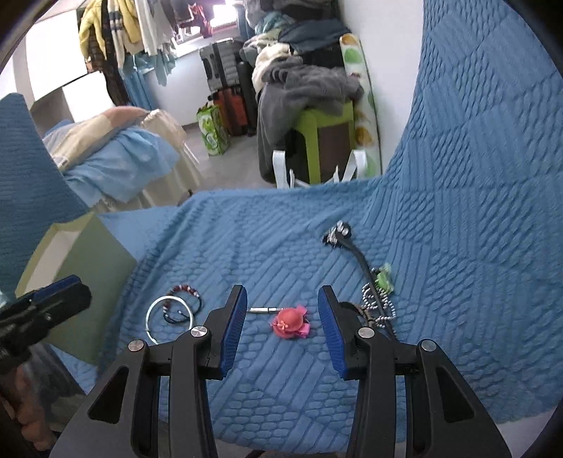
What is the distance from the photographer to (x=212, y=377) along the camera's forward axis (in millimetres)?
66

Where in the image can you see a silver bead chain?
[390, 309]

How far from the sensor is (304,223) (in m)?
0.296

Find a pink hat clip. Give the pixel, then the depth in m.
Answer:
[290,322], 0.191 m

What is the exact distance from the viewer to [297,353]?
0.185 m

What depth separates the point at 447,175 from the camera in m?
0.159

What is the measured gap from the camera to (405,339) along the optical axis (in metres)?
0.170

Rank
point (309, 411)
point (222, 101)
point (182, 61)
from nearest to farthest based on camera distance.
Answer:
1. point (309, 411)
2. point (222, 101)
3. point (182, 61)

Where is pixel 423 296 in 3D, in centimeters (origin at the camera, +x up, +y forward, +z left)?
(-6.2, 17.7, -14.6)

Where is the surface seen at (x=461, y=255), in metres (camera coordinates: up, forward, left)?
(-0.017, 0.138, -0.161)

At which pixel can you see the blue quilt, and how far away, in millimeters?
[317, 229], 285 millimeters

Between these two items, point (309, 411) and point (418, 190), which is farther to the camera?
point (418, 190)

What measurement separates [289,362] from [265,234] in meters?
0.167

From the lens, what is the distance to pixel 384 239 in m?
0.250

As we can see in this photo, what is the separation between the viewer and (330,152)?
2.260 ft

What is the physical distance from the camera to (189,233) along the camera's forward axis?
309 millimetres

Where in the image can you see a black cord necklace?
(341, 235)

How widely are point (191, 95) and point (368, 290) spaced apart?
2513 mm

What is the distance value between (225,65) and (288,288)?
1625 mm

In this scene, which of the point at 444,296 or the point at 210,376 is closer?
the point at 210,376

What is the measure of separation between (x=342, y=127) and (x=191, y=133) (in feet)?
6.383

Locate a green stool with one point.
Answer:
(312,149)
